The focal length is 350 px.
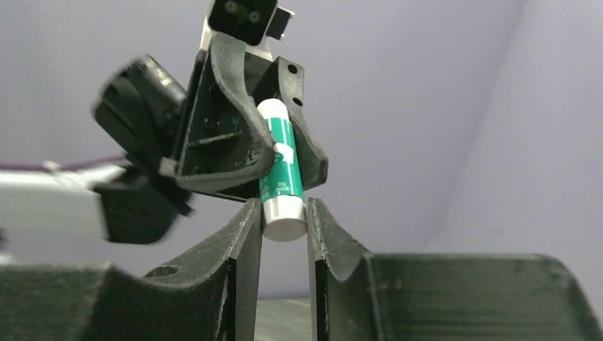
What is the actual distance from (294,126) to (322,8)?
20.56 inches

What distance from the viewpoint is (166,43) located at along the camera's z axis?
597mm

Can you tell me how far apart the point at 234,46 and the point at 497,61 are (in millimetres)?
757

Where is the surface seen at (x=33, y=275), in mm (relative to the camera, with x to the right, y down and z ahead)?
(-26, 10, 33)

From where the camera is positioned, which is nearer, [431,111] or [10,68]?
[10,68]

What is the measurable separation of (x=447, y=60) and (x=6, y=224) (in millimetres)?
775

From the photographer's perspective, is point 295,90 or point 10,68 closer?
point 295,90

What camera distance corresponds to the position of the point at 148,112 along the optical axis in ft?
0.946

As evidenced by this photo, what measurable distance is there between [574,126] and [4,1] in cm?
97.1

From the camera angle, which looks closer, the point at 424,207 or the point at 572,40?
the point at 572,40

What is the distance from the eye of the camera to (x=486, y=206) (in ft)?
2.581

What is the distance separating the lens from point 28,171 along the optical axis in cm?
32.4

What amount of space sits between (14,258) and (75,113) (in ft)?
1.034

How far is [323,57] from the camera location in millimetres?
659

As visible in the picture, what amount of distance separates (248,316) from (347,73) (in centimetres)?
63.4

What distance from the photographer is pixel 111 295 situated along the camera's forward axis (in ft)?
0.120

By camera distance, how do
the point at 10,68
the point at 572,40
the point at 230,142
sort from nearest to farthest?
the point at 230,142, the point at 10,68, the point at 572,40

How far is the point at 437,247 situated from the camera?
0.927m

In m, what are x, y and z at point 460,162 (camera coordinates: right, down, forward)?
(0.392, -0.021, 0.858)

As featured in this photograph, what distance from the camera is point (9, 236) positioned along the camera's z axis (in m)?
0.642

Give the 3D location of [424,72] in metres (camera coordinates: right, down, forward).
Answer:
(0.261, -0.209, 0.731)

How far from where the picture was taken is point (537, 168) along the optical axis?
0.679 m

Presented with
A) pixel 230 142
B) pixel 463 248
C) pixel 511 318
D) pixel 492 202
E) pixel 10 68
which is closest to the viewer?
pixel 511 318
